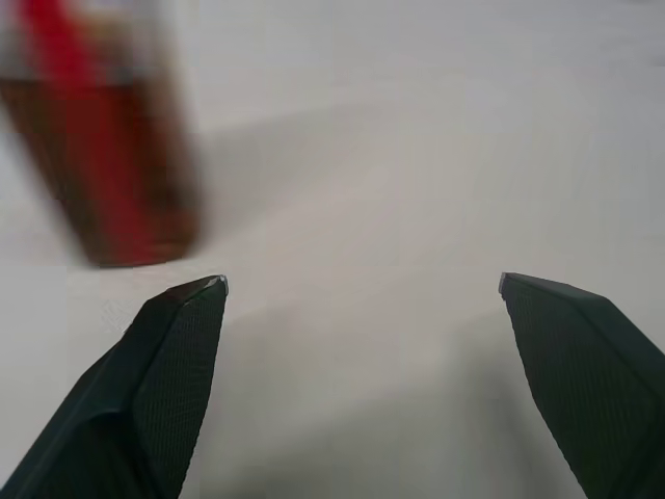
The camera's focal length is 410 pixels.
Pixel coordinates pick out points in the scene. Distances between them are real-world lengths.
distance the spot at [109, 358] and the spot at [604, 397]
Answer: 78 millimeters
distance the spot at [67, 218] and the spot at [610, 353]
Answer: 143 millimeters
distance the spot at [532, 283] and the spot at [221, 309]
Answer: 68 millimeters
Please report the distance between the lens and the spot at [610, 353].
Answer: 64 millimeters
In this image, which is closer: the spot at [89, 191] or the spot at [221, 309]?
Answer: The spot at [221, 309]
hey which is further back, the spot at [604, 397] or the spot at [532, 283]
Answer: The spot at [532, 283]
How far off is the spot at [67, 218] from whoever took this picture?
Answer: 126 millimeters
